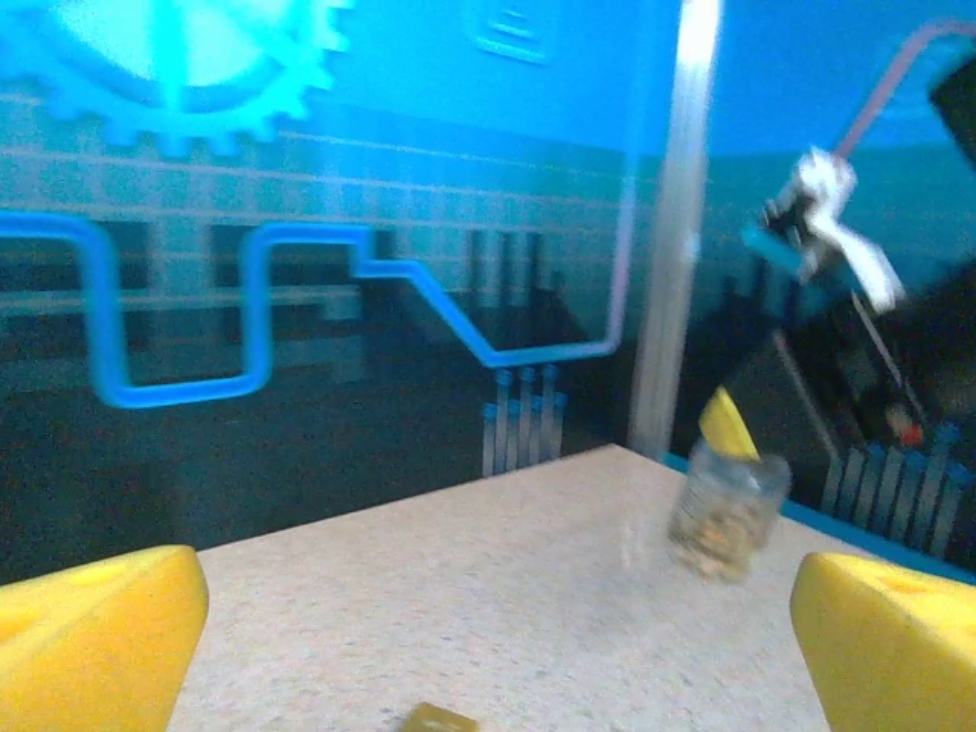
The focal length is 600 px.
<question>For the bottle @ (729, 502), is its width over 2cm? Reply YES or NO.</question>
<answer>YES</answer>
